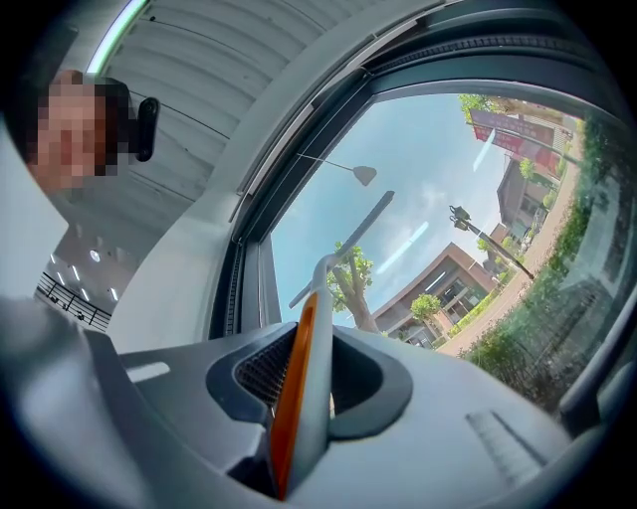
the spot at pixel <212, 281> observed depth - 43 cm
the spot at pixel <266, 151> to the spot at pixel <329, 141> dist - 81 cm
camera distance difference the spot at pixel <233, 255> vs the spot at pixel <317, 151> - 10 cm
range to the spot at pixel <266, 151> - 99 cm
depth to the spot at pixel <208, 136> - 100 cm
